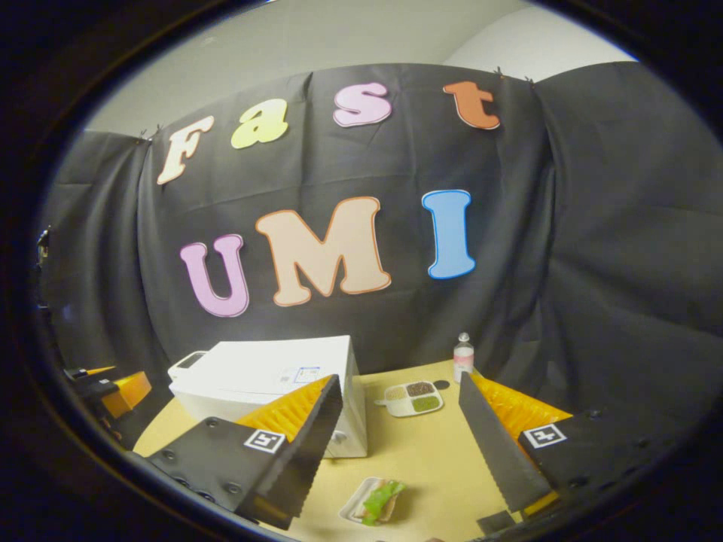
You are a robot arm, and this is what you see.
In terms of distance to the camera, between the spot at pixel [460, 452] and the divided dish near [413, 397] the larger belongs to the divided dish near [413, 397].
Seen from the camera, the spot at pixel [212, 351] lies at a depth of 561 millimeters.
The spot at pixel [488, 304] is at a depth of 711 millimeters.
